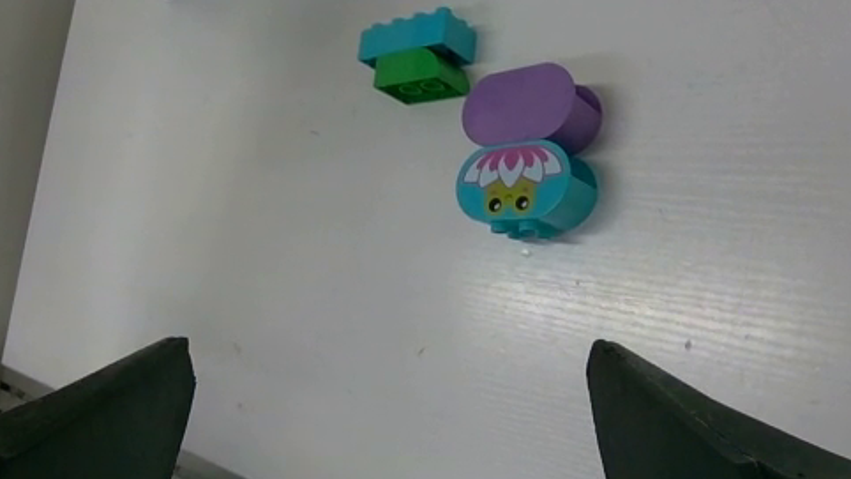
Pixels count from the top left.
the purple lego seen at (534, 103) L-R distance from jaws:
6.2 cm to the right
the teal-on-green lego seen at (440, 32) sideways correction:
1.8 cm to the right
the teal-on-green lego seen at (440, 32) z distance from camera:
37.7 cm
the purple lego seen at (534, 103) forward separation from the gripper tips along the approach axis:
19.3 cm
